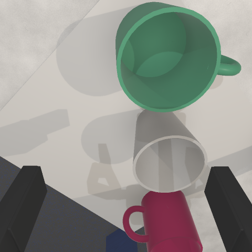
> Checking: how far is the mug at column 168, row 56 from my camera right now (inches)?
9.8 in.
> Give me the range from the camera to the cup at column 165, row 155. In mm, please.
Depth: 282 mm.
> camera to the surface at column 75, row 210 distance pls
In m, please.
About 1.724 m.
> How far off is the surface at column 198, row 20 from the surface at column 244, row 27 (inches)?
Roughly 4.5 in in a straight line.
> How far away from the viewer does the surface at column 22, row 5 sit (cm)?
Approximately 22.0 cm.
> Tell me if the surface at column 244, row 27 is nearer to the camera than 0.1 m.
no
